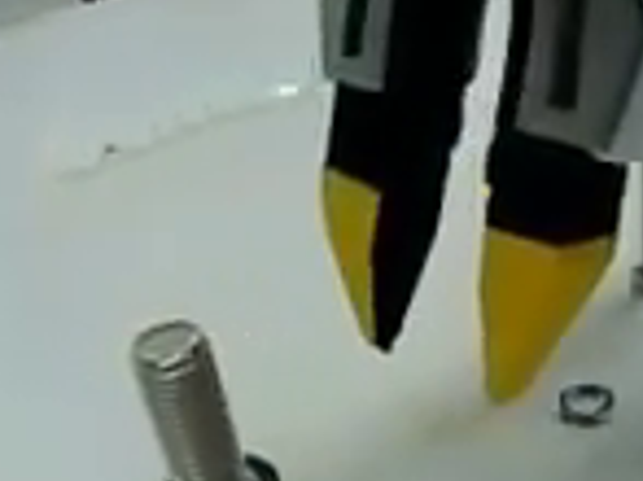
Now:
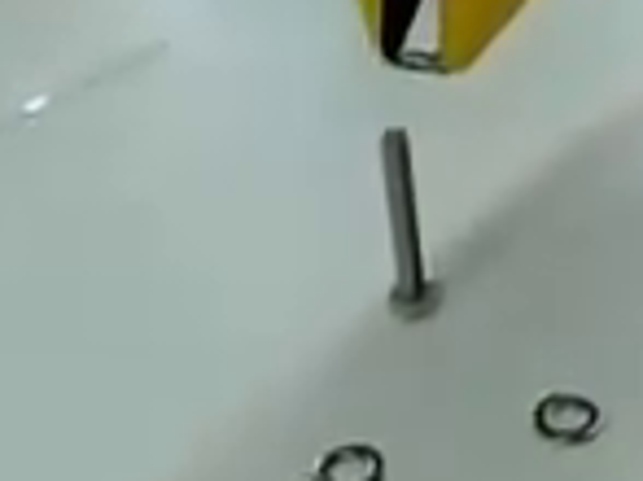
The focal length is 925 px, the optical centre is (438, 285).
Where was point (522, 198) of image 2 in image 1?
out of view
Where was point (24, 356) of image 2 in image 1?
[302, 289]
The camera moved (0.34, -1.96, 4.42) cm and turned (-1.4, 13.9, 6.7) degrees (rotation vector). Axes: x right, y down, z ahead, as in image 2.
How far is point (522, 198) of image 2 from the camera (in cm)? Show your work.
Same point in image 1: out of view, so can't triangulate
Estimated depth ≈ 35.8 cm
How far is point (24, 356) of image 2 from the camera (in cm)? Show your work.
Same point in image 1: (302, 289)
Lens distortion: too large to triangulate
Estimated depth ≈ 29.1 cm
